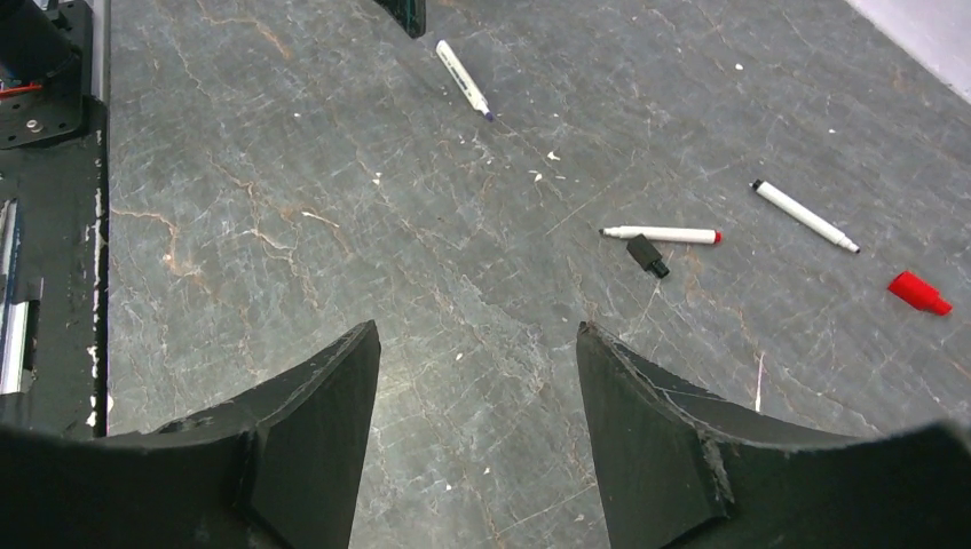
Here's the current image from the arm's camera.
Input: Does the cap located at x=908, y=286 lie on the left-hand or right-hand side of the gripper?
[A] right
[B] left
Output: A
Input: gripper pushed 6.9 centimetres where it points... still short of the cap located at x=908, y=286?
[A] No
[B] Yes
Output: B
